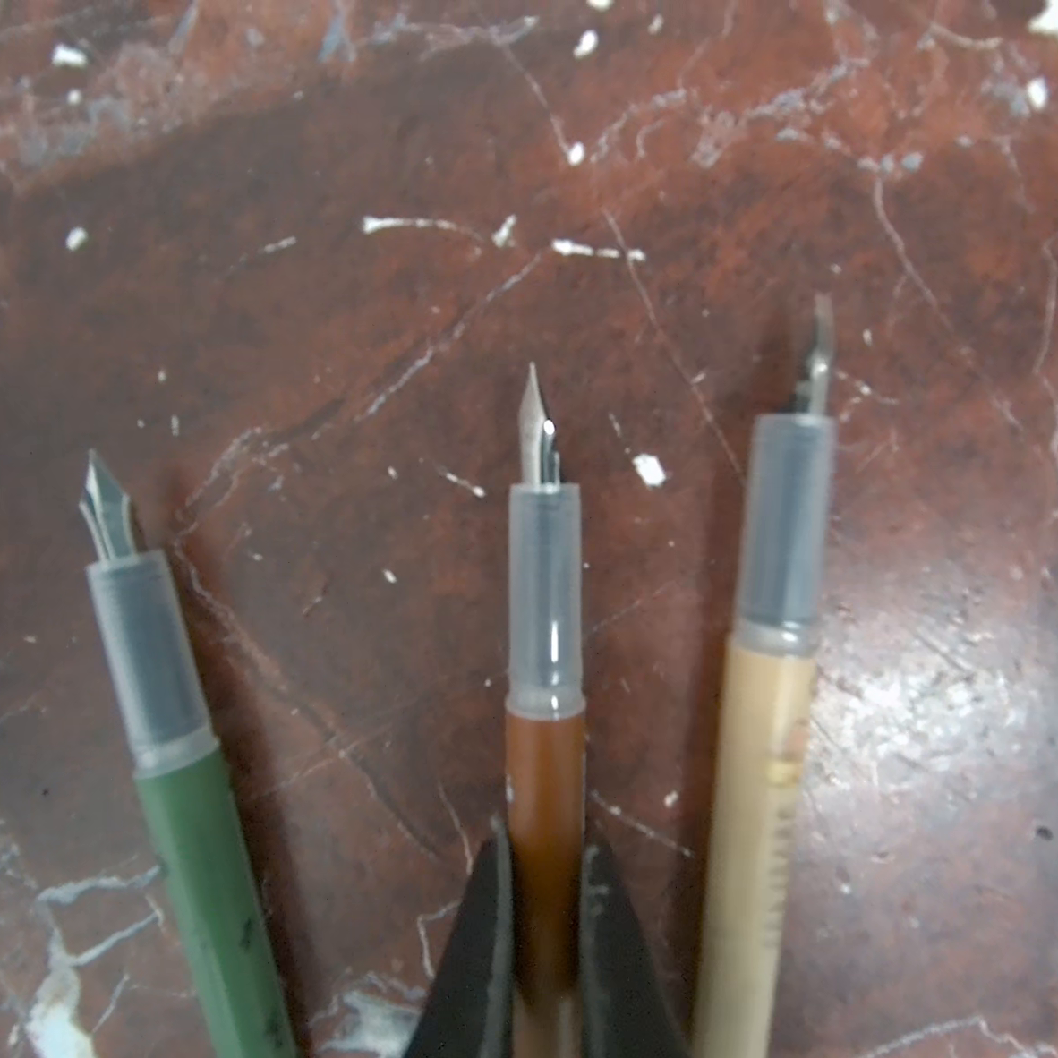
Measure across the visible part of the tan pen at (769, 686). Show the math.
Actual size ~ 1.3 cm
Edges: (724, 681), (813, 692)
Size in pixels = sqrt((813 - 724)**2 + (692 - 681)**2) = 90 px
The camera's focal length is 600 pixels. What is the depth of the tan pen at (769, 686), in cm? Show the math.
Distance = focal length * actual size / size in pixels = 600 * 1.3 / 90 = 8.7 cm
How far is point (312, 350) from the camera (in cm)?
9.5
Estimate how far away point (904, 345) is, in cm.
8.9
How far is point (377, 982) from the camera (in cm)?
10.2
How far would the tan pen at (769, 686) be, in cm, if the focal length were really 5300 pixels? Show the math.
Distance = focal length * actual size / size in pixels = 5300 * 1.3 / 90 = 76.6 cm
